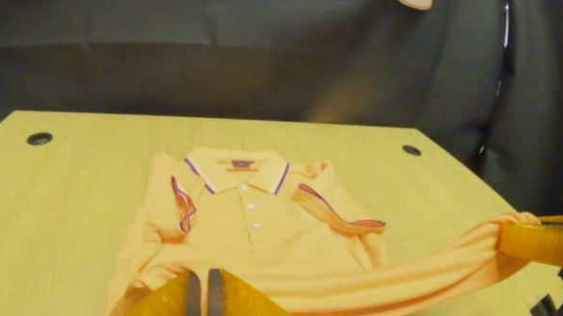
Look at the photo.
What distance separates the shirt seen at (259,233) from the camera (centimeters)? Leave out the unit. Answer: 40.4
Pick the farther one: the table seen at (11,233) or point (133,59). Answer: point (133,59)
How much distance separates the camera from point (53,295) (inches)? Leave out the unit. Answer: 8.8
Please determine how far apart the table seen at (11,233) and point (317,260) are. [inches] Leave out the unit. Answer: 15.9
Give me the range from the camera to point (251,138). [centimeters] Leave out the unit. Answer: 67.4
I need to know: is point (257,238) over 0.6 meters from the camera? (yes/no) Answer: no
